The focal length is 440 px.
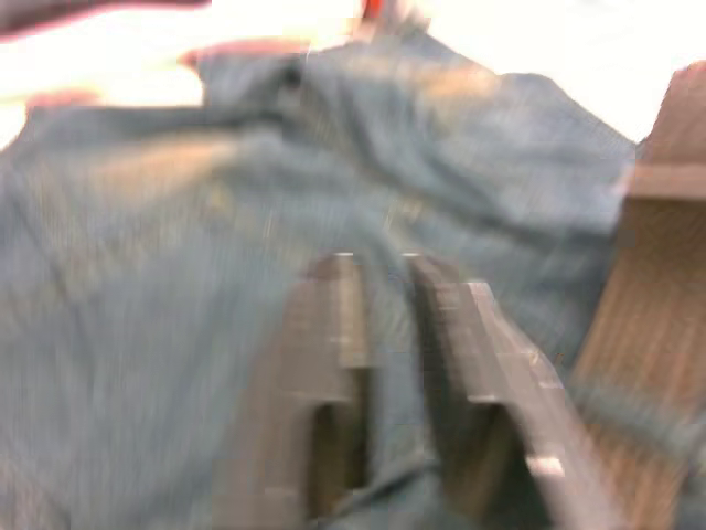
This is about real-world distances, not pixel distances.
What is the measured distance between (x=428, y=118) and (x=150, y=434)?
0.305 m

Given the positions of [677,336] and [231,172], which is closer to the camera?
[677,336]

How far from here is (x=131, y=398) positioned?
0.165 metres

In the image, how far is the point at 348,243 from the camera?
247 mm

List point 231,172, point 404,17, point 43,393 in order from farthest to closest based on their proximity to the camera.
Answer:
1. point 404,17
2. point 231,172
3. point 43,393

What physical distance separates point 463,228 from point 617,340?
10.9 cm

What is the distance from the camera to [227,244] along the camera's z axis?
23.3 centimetres

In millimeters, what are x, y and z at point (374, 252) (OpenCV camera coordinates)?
(14, -7, 244)

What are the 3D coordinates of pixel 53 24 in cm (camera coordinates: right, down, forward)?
(-26.5, -21.5, 38.6)

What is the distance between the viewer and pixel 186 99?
38.9cm

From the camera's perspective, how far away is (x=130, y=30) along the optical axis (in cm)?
40.5

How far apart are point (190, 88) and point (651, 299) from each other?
0.398 meters

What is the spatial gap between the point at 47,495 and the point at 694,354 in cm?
23.6

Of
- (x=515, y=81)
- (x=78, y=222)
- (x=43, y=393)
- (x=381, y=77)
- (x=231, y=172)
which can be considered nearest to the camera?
(x=43, y=393)

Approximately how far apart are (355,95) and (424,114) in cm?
6.5

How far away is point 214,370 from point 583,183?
0.290 metres

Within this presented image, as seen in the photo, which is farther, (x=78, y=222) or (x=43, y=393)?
(x=78, y=222)

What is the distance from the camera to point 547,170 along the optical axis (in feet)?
1.082

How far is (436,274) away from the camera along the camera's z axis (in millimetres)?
81

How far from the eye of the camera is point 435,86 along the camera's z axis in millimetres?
410

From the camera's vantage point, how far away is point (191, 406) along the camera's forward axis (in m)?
0.167

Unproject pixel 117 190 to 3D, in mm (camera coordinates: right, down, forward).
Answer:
(-127, -40, 237)

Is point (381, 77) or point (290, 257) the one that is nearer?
point (290, 257)
